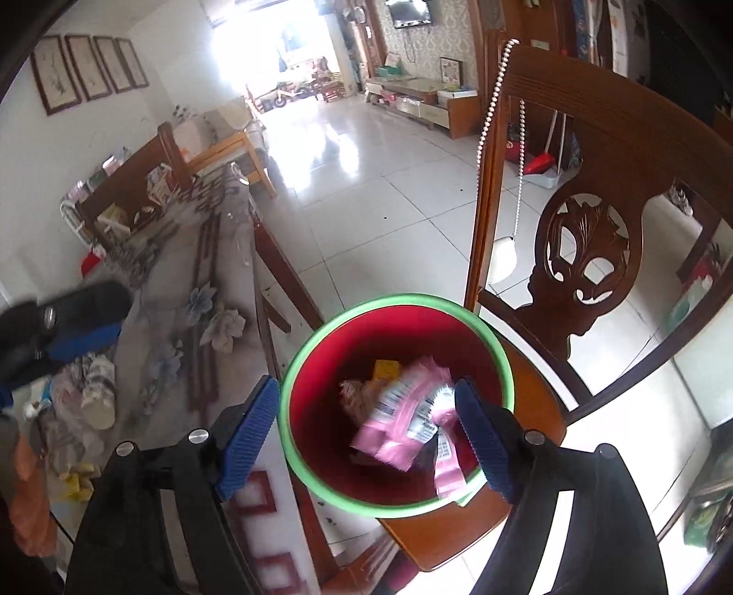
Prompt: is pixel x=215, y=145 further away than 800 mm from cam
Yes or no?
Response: Yes

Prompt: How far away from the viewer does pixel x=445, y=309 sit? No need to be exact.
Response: About 310 mm

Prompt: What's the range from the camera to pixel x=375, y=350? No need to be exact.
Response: About 390 mm

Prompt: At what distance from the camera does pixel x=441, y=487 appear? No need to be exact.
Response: About 206 mm

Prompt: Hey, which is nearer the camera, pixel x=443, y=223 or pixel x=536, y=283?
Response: Pixel x=536, y=283

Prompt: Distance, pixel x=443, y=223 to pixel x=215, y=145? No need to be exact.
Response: About 1690 mm

